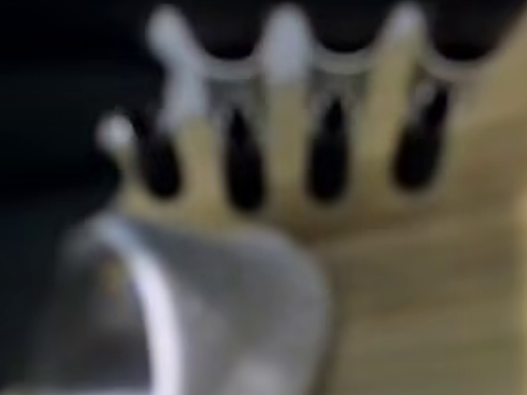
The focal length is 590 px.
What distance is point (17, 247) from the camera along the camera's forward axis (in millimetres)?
79

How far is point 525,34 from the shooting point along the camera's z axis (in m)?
0.235

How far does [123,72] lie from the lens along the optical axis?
0.067m

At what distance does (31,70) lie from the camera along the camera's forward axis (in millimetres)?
60

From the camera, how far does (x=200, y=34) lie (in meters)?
0.101

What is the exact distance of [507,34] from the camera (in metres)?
0.098

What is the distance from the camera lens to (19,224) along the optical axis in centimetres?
7.6

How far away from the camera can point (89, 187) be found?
7.9 cm

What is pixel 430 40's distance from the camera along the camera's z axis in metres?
0.104
